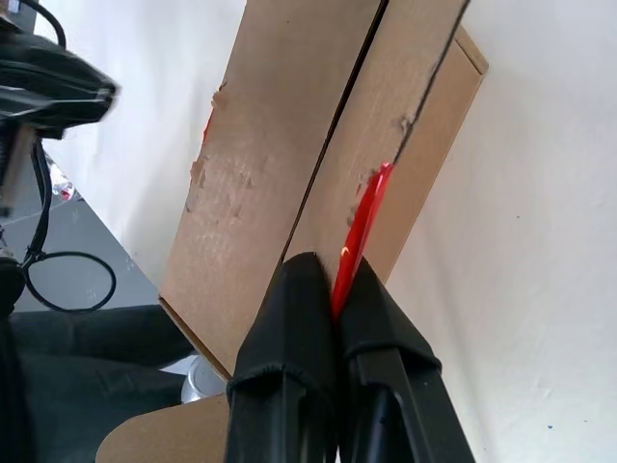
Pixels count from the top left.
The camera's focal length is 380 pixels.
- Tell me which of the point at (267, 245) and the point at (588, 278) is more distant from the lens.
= point at (588, 278)
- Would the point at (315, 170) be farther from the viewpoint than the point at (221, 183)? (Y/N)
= N.
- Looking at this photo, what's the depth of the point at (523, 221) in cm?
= 17.0
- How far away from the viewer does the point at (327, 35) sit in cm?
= 11.2
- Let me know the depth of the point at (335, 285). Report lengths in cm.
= 6.8
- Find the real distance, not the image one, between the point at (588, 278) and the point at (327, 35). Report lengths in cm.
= 14.4
